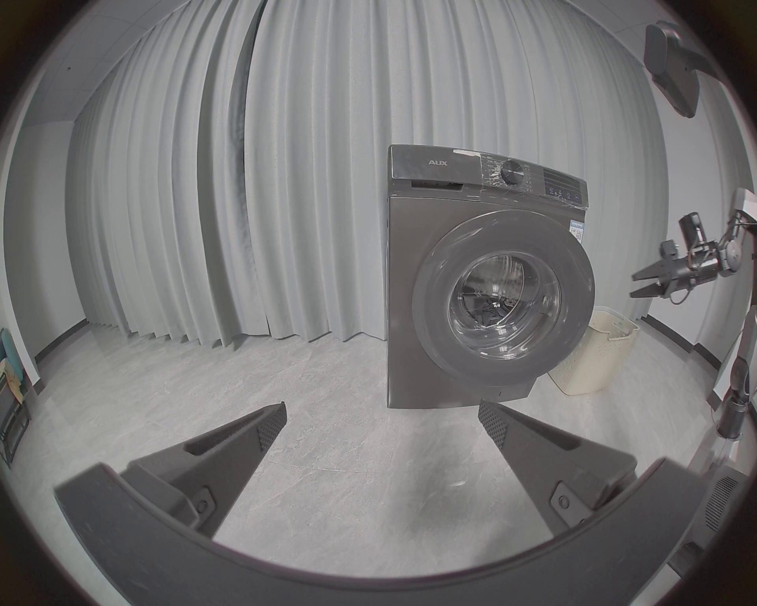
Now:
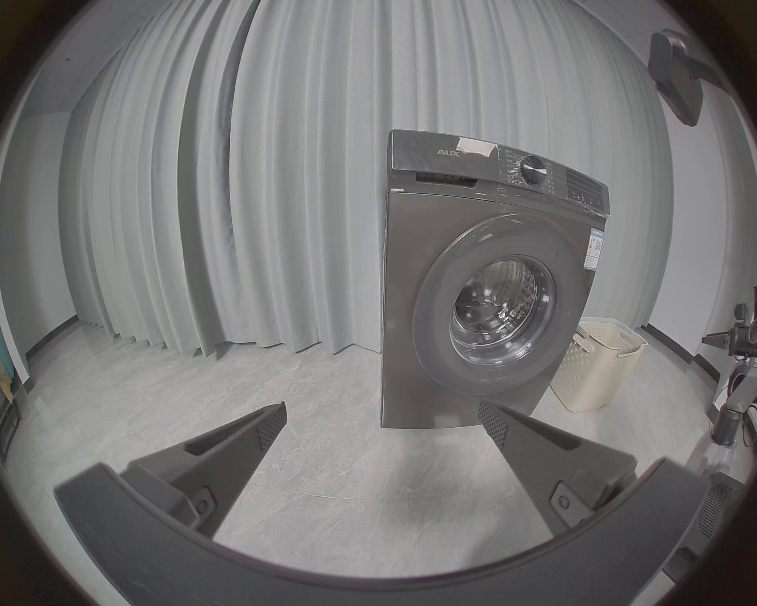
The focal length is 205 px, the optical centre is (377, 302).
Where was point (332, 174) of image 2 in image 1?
[339, 179]
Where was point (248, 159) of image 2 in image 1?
[261, 166]
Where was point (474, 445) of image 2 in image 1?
[474, 423]
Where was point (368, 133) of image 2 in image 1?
[370, 141]
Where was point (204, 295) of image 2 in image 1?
[220, 293]
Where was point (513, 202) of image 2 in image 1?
[496, 202]
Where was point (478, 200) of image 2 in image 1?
[465, 201]
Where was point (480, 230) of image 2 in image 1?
[467, 226]
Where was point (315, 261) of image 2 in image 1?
[325, 259]
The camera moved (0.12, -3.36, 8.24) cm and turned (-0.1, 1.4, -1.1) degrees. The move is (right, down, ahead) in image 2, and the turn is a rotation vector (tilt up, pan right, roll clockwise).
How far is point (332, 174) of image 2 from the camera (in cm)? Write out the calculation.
Match in image 1: (339, 179)
Lens distortion: too large to triangulate
Depth by eye ≈ 75.3 cm
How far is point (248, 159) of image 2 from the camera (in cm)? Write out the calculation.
Match in image 1: (261, 166)
Lens distortion: too large to triangulate
Depth by eye ≈ 70.6 cm
